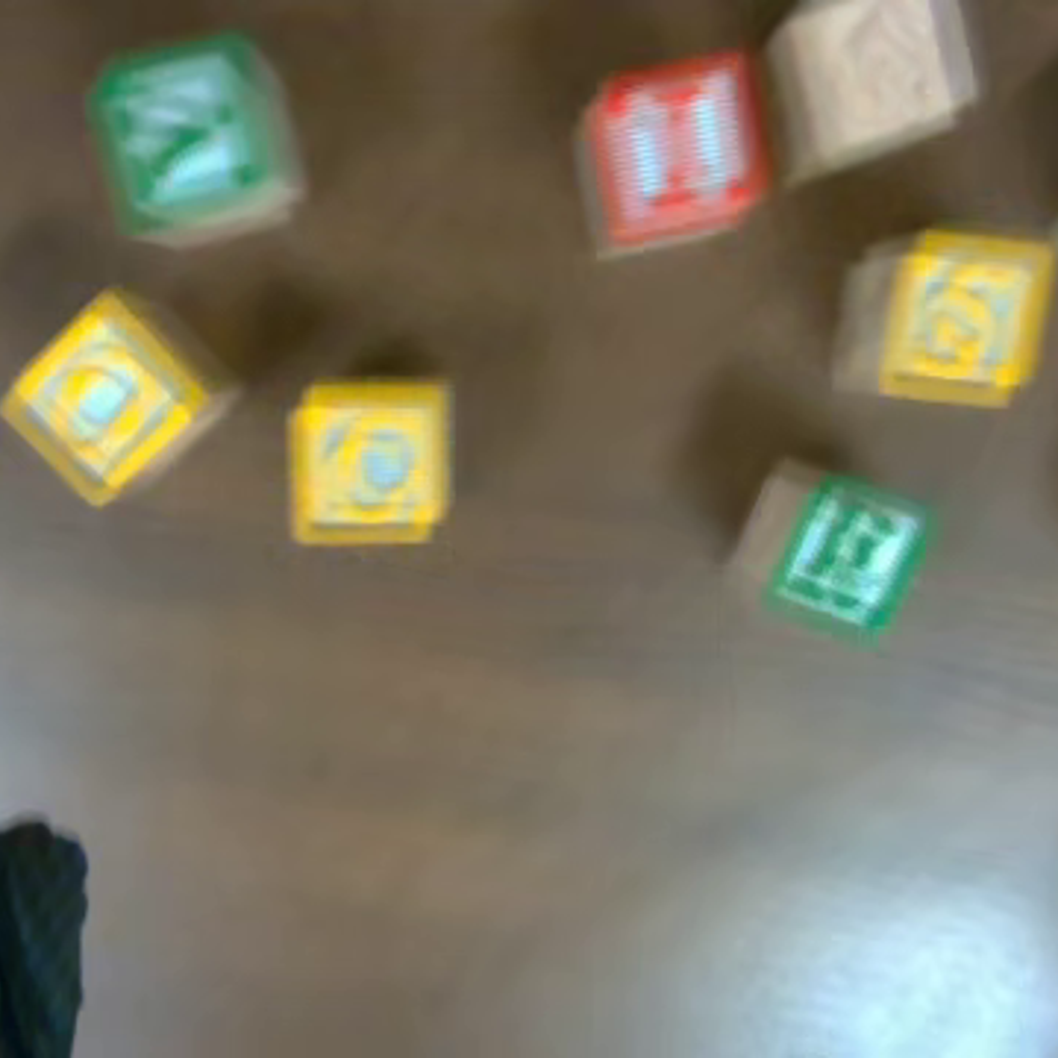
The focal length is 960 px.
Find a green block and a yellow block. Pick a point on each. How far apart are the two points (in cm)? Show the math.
Green block: pixel (839, 551), depth ≈ 21.8 cm
Yellow block: pixel (371, 459), depth ≈ 21.0 cm
Difference across the image ≈ 10.7 cm
Depth difference = 21.8 - 21.0 = 0.8 cm
Distance = √(difference across the image² + depth difference²) = √(10.7² + 0.8²) = 10.7 cm
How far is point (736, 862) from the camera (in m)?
0.27
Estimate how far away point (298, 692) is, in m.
0.25
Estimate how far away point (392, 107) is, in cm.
22.3
